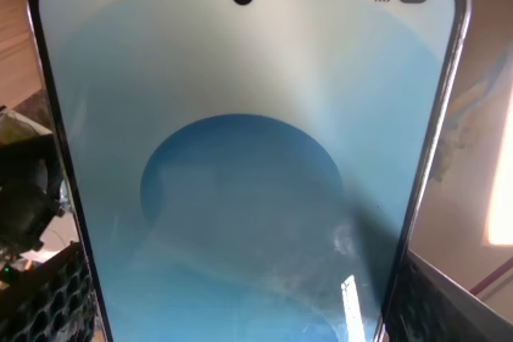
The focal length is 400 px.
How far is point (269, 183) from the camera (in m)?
0.078
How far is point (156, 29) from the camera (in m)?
0.065
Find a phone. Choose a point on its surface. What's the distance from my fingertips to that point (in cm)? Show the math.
Where the fingertips would meet: at (239, 263), depth ≈ 9.5 cm
Phone: at (249, 72), depth ≈ 6.8 cm
Forward = object depth − fingertip depth = 6.8 − 9.5 = -2.7 cm
Right of the fingertips ≈ 0.2 cm
Down from the fingertips ≈ -4.3 cm
Total distance = √(forward² + right² + down²) = √((-2.7)² + 0.2² + (-4.3)²) = 5.1 cm
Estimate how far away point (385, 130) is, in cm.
7.2
